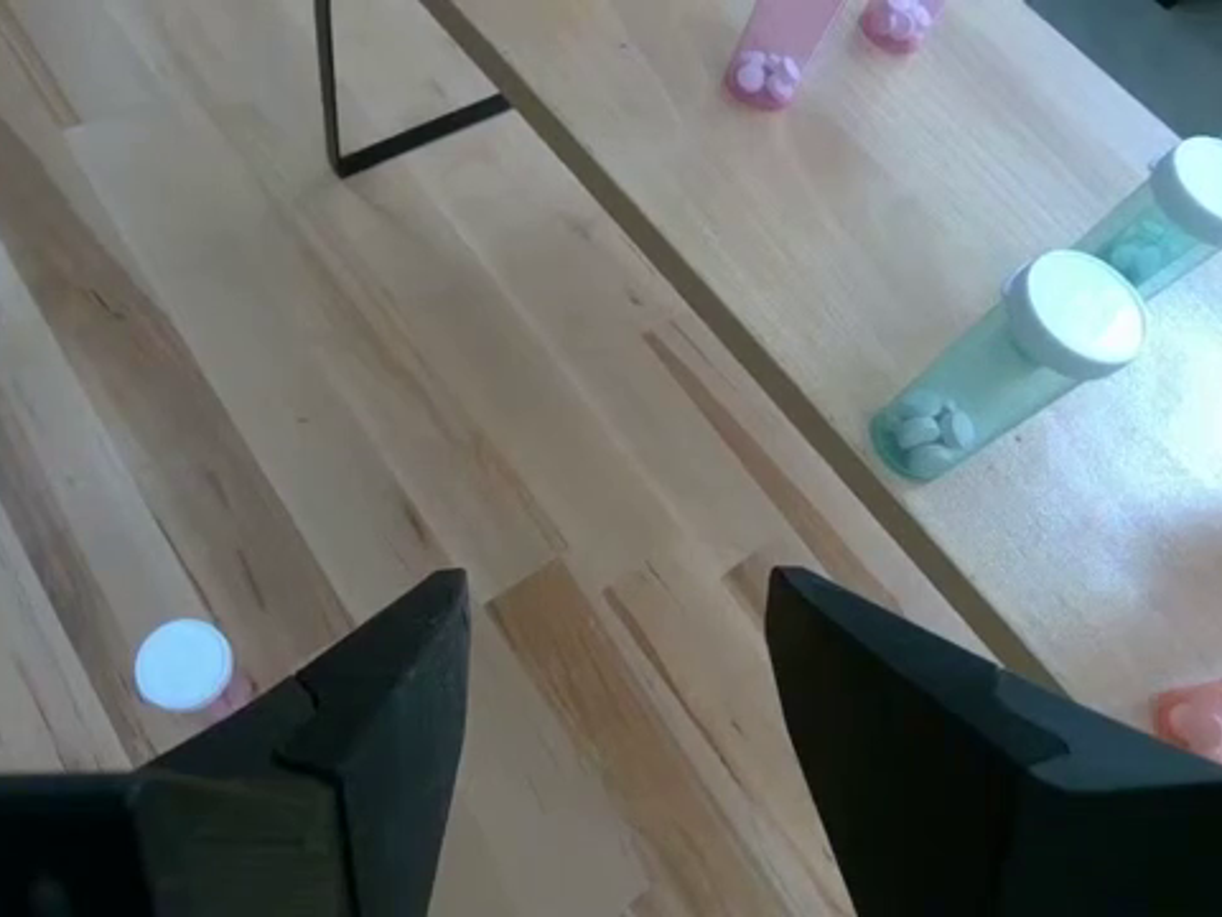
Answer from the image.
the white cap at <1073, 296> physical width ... 1.0 inches
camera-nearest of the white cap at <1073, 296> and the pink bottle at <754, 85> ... The white cap
